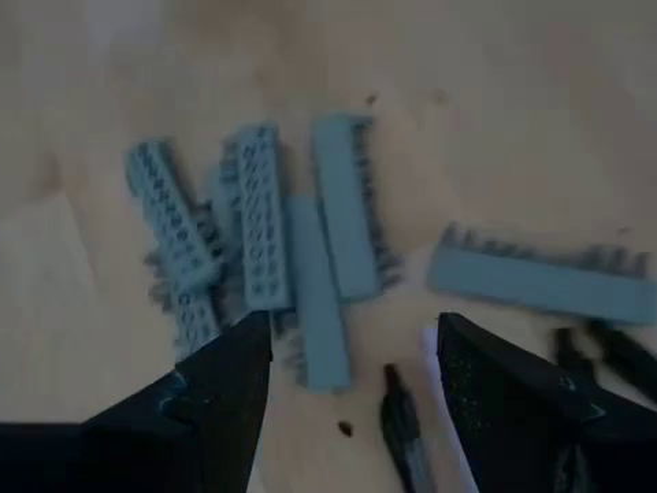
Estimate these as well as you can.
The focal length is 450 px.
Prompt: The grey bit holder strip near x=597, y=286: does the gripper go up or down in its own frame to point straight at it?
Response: Down.

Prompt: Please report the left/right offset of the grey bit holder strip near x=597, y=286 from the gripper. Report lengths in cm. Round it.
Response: 10 cm right.

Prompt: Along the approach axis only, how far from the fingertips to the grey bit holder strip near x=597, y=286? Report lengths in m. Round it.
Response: Roughly 0.06 m.

